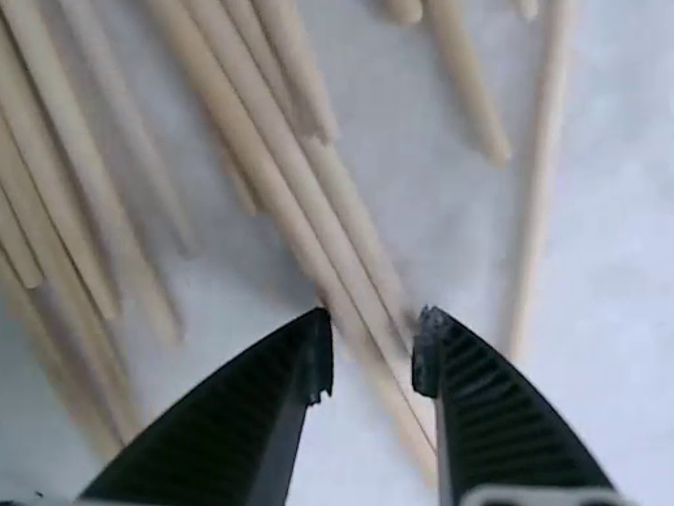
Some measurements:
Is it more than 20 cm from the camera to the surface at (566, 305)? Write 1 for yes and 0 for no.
0
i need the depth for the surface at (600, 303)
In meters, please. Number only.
0.150
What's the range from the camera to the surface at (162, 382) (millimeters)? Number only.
150
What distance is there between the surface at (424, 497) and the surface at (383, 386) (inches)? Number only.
1.6
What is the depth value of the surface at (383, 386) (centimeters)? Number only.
15.2
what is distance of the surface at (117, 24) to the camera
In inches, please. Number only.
4.6
